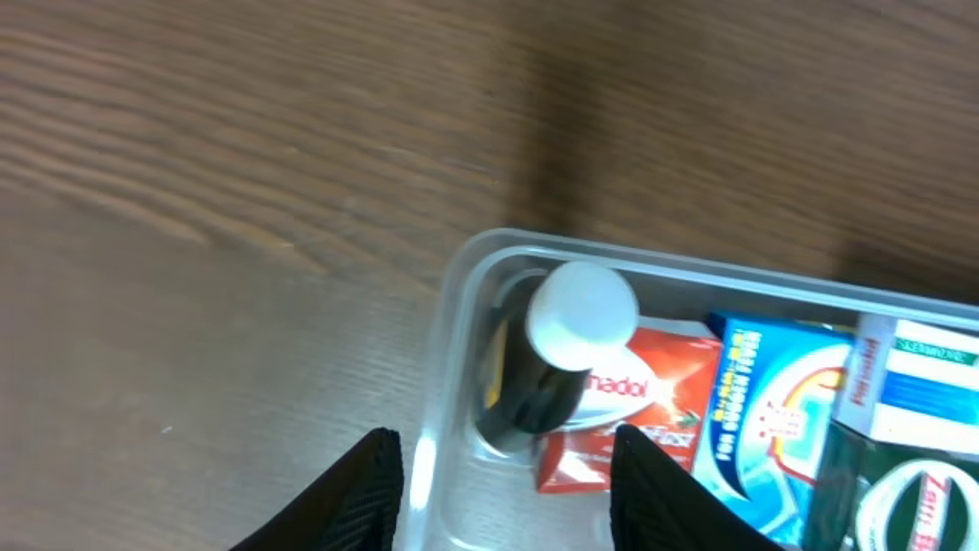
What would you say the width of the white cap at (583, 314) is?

3.3 centimetres

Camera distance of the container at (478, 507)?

26.3 centimetres

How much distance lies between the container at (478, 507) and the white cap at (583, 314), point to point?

16.7 centimetres

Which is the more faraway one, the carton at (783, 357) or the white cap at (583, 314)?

the carton

